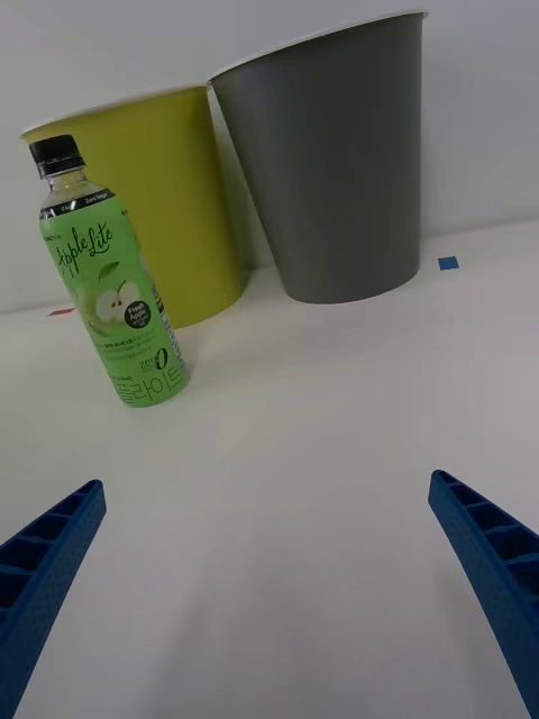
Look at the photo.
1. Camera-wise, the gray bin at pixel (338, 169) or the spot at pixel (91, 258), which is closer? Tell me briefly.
The spot at pixel (91, 258) is nearer.
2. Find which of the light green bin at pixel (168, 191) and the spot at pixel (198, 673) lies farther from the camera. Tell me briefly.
Looks like the light green bin at pixel (168, 191).
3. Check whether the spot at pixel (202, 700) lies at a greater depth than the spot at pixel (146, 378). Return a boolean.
false
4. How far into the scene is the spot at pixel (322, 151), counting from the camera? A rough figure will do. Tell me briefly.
15 in or so.
